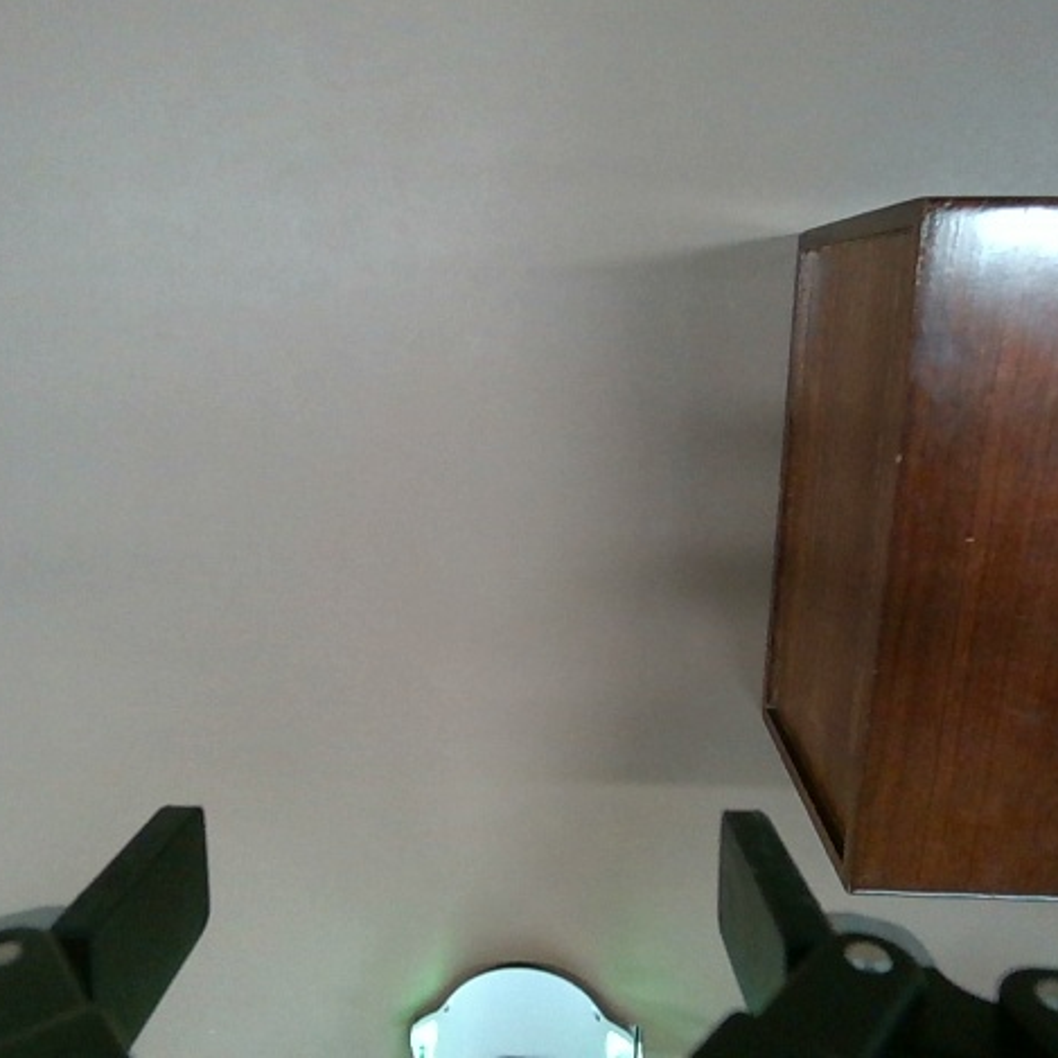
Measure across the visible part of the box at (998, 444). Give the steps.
Actual span ≈ 34.2 cm
Edges: (998, 199), (998, 894)
Span in pixels = 894 - 199 = 695 px
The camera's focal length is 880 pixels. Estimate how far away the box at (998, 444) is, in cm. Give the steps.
Depth = focal length * actual span / span in pixels = 880 * 34.2 / 695 = 43.3 cm
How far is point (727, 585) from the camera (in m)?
0.635
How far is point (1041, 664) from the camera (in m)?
0.418
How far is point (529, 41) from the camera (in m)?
0.556
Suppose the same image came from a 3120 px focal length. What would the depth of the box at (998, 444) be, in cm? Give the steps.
Depth = focal length * actual span / span in pixels = 3120 * 34.2 / 695 = 153.5 cm
